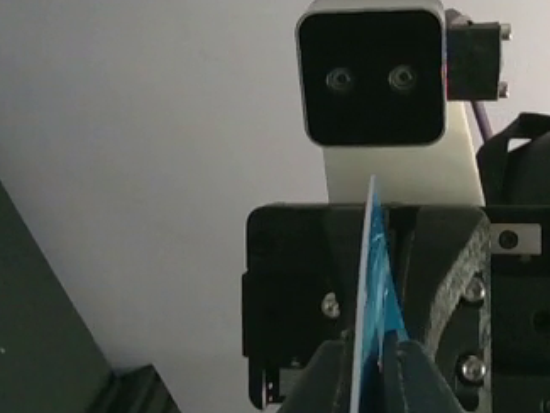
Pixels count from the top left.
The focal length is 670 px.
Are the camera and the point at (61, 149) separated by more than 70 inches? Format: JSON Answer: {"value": false}
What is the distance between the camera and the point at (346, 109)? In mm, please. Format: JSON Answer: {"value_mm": 194}
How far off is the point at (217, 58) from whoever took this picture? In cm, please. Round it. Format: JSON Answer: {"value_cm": 66}
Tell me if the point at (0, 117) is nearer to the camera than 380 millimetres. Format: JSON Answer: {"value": false}
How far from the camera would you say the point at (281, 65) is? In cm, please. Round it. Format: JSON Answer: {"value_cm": 65}
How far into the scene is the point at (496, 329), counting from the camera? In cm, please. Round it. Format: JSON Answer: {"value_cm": 20}
